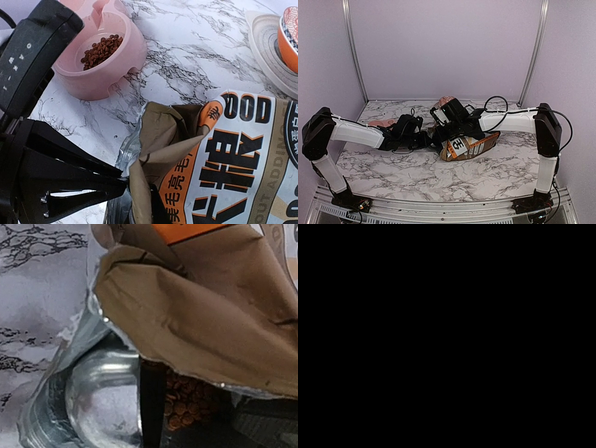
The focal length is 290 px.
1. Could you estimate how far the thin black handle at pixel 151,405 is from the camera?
10.0 centimeters
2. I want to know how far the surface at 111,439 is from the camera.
10.1 centimeters
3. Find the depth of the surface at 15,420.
14.0 centimeters
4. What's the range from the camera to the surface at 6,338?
14.5 centimeters
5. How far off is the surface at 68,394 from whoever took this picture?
11.1 centimeters
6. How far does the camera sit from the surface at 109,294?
7.3 centimeters
